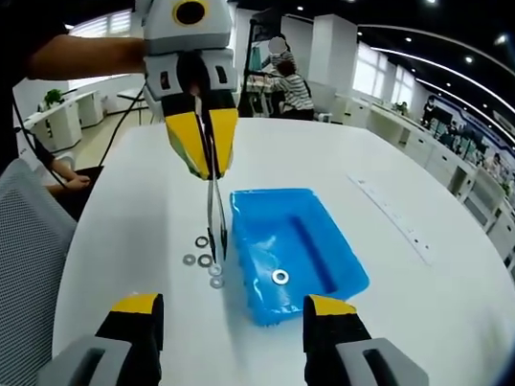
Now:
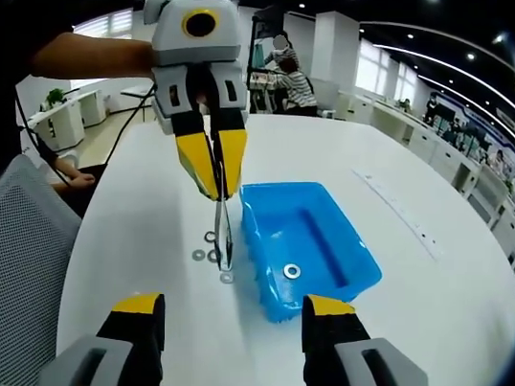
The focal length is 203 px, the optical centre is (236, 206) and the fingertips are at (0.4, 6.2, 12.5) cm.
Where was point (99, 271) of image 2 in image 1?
[93, 274]
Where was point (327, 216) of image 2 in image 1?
[318, 223]
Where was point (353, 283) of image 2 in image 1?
[342, 288]
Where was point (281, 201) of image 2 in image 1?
[272, 207]
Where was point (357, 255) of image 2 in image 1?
[346, 261]
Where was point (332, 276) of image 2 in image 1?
[321, 282]
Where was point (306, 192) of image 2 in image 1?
[297, 198]
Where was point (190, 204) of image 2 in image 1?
[181, 211]
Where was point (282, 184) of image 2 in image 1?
[274, 190]
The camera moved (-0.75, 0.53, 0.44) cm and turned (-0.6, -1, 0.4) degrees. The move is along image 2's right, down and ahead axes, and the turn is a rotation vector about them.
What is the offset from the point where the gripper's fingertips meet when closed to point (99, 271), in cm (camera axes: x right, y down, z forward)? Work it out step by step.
Match in image 1: (93, 274)
Lens distortion: too large to triangulate
Depth by eye ≈ 20.2 cm
Right of the camera ≈ -17.2 cm
Down from the camera ≈ 8.2 cm
Offset = (right, down, depth) - fingertips = (-17.2, 8.2, 20.2) - (0.4, 6.2, 12.5) = (-17.6, 2.0, 7.7) cm
Between the fingers? no
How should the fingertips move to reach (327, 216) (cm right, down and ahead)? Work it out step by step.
Match in image 1: (318, 223)
Lens distortion: small
With the camera's turn undone = (318, 223) rotated by (0.6, 1, -0.4) degrees = (322, 220)
Parallax in x = 322 - 327 = -5 px, too small to triangulate
Depth by eye ≈ 25.5 cm
Right of the camera ≈ 12.4 cm
Down from the camera ≈ 1.5 cm
Offset = (right, down, depth) - fingertips = (12.4, 1.5, 25.5) - (0.4, 6.2, 12.5) = (12.0, -4.7, 13.0) cm
Between the fingers? no
